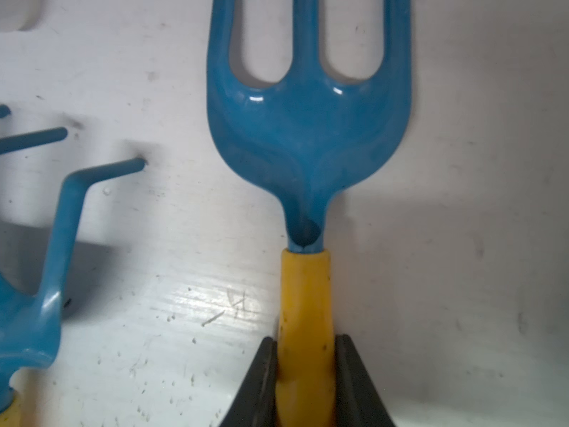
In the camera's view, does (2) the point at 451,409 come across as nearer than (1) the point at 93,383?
Yes

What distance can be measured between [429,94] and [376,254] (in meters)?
0.058

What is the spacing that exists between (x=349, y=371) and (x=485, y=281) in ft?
0.201

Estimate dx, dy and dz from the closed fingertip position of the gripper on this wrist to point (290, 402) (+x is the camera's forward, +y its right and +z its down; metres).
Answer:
(-0.022, -0.006, 0.004)

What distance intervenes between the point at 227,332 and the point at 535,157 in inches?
5.23

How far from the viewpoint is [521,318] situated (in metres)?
0.084

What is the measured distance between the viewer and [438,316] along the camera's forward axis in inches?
3.51

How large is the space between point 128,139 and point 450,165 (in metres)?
0.124

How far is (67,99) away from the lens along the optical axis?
10.2cm

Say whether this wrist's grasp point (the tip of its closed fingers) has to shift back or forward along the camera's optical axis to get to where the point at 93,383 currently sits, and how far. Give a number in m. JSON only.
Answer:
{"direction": "forward", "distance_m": 0.018}

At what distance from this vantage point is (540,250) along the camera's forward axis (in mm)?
81

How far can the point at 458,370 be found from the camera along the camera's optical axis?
9.0 cm

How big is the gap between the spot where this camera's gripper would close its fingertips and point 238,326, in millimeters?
28

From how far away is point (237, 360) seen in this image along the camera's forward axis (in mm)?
103

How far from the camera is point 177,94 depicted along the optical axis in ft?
0.312

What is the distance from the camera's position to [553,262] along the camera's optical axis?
81mm

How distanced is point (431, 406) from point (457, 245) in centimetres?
6.2

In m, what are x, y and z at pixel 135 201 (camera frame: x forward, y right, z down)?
(0.101, -0.059, -0.005)

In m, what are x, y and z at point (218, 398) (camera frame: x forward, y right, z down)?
(0.106, -0.028, 0.074)

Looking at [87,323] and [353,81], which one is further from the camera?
[87,323]

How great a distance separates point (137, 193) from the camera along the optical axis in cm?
10.1

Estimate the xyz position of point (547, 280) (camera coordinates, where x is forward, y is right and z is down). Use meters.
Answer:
(0.082, 0.098, 0.023)

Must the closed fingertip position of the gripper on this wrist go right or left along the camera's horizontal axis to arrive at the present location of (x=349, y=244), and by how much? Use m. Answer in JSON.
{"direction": "right", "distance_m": 0.018}

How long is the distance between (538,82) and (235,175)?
0.371 feet
